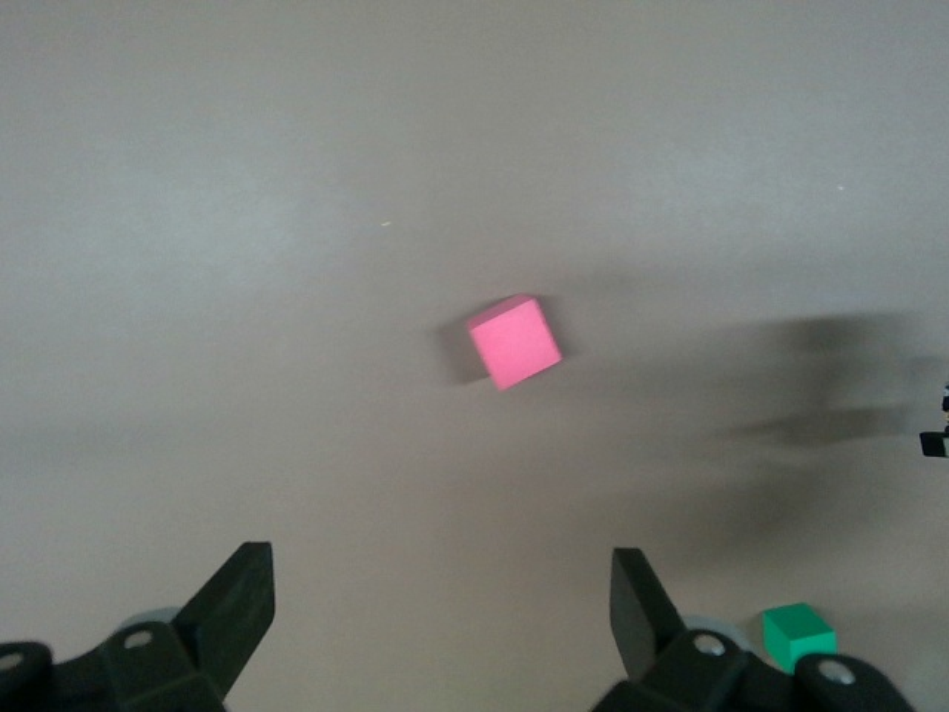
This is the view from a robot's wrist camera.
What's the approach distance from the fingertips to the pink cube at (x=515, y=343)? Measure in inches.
Looks like 13.0 in.
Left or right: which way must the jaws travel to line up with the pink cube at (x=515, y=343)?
For the pink cube at (x=515, y=343), it's right.
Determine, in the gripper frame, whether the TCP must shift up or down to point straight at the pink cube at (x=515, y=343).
It's up.
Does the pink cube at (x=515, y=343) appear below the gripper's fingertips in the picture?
No.
